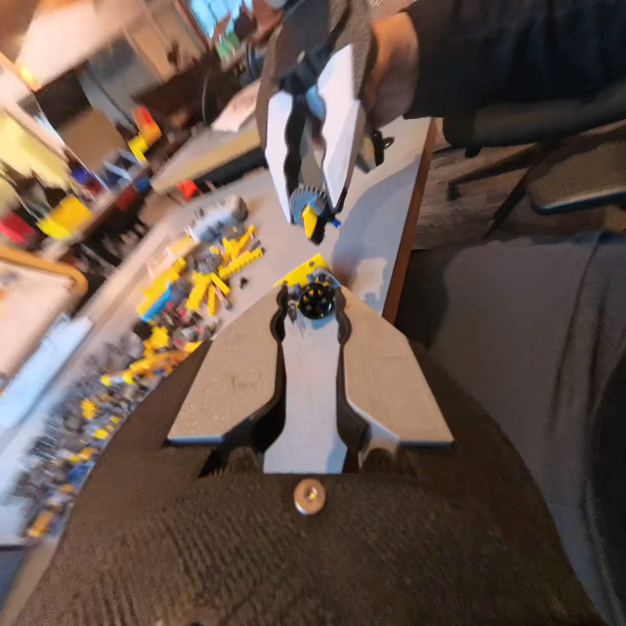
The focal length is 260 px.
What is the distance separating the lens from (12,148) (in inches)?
178.15

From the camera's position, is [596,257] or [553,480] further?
[596,257]

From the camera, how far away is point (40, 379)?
1.664 feet

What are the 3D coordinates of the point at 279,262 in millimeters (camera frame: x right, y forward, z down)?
(-44, 343, -66)

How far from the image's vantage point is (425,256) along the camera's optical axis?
1.151ft

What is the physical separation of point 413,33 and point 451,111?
0.083 metres

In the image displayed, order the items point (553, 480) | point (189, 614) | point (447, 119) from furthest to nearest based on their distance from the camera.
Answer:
point (447, 119) > point (553, 480) > point (189, 614)

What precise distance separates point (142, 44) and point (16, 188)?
462.0cm

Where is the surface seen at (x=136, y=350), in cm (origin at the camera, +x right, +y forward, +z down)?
(-24.3, 36.2, 5.1)

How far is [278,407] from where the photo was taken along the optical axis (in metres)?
0.074

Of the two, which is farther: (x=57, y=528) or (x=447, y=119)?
(x=447, y=119)

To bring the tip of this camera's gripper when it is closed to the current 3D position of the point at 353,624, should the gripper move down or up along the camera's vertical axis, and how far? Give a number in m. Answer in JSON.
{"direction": "down", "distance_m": 0.059}

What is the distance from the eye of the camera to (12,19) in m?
3.816

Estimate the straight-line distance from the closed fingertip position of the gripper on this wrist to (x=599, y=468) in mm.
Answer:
222

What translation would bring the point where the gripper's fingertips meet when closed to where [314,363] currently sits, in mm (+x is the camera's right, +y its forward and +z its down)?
(2, 73, 58)

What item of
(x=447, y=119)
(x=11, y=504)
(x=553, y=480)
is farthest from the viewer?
(x=447, y=119)

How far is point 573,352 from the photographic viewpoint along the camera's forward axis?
21.1 cm

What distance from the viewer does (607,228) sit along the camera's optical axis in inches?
31.77

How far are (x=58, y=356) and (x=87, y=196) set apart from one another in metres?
2.021

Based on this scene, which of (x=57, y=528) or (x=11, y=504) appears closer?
(x=57, y=528)

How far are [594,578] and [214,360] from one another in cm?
25.1

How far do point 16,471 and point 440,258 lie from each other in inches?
25.00

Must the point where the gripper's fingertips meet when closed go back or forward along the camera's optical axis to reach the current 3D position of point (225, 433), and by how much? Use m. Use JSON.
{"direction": "back", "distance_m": 0.088}

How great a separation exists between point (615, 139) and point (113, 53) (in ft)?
23.783

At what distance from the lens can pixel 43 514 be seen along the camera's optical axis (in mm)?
272

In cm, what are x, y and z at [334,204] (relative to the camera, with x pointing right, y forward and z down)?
(1.4, 16.8, -6.9)

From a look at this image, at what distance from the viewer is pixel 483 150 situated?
1214mm
